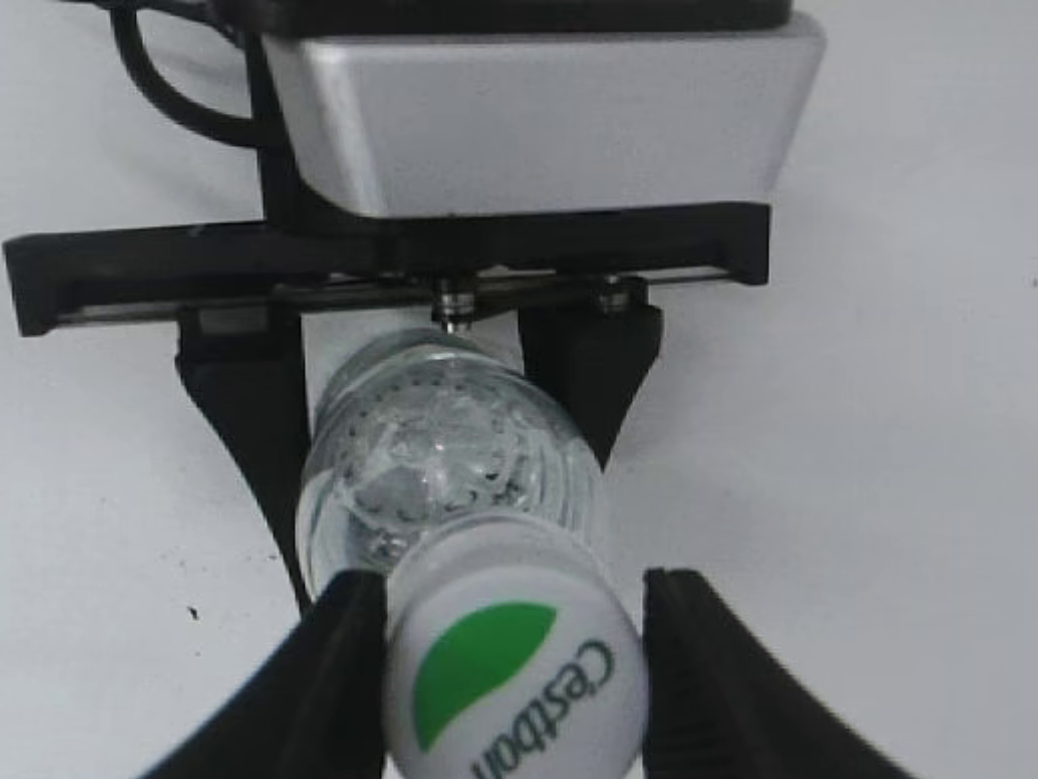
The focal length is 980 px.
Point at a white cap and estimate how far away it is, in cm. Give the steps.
Pixel: (516, 677)
Opposite edges: (388, 672), (645, 672)
Apparent size = 645 - 388 = 257 px
Physical size: about 2.8 cm
Depth = focal length * physical size / apparent size = 980 * 2.8 / 257 = 10.7 cm
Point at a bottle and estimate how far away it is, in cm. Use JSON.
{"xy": [450, 480], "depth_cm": 18.0}
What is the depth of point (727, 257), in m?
0.227
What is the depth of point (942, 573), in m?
0.314
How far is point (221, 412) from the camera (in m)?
0.196
